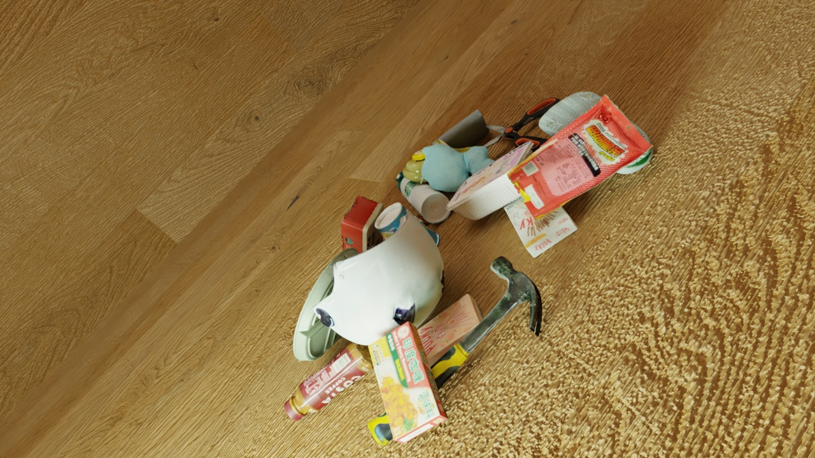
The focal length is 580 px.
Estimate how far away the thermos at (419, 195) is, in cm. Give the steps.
Opposite edges: (395, 179), (450, 212)
True size parallel to the image plane ≈ 14.4 cm
Apparent size = sqrt((450 - 395)^2 + (212 - 179)^2) = 64 px
Distance = focal length * true size / apparent size = 580 * 14.4 / 64 = 130.5 cm
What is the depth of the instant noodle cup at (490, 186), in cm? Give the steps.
Opposite edges: (447, 206), (531, 153)
True size parallel to the image plane ≈ 18.6 cm
Apparent size = sqrt((531 - 447)^2 + (206 - 153)^2) = 99 px
Distance = focal length * true size / apparent size = 580 * 18.6 / 99 = 109.0 cm
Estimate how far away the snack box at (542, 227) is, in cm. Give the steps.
Opposite edges: (519, 198), (552, 246)
True size parallel to the image plane ≈ 9.9 cm
Apparent size = sqrt((552 - 519)^2 + (246 - 198)^2) = 58 px
Distance = focal length * true size / apparent size = 580 * 9.9 / 58 = 99.0 cm
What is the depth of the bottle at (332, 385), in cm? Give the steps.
Opposite edges: (287, 414), (368, 350)
True size parallel to the image plane ≈ 18.1 cm
Apparent size = sqrt((368 - 287)^2 + (414 - 350)^2) = 103 px
Distance = focal length * true size / apparent size = 580 * 18.1 / 103 = 101.9 cm
